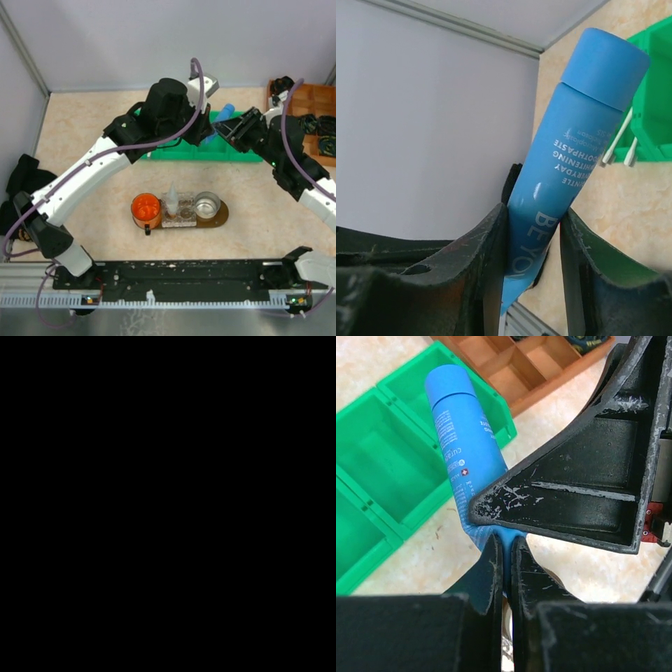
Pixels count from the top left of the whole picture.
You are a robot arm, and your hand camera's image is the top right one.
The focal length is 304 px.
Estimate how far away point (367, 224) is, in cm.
69.9
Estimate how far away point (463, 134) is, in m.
0.815
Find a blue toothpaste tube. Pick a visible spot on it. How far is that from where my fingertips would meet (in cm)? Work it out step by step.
Where the fingertips would meet: at (534, 212), depth ≈ 14.9 cm
Blue toothpaste tube: at (575, 133), depth ≈ 11.1 cm
Ahead = object depth - fingertip depth = 11.1 - 14.9 = -3.8 cm
Right of the fingertips ≈ 1.6 cm
Down from the fingertips ≈ -3.4 cm
Distance = √(ahead² + right² + down²) = √((-3.8)² + 1.6² + (-3.4)²) = 5.3 cm
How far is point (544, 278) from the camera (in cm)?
71.3
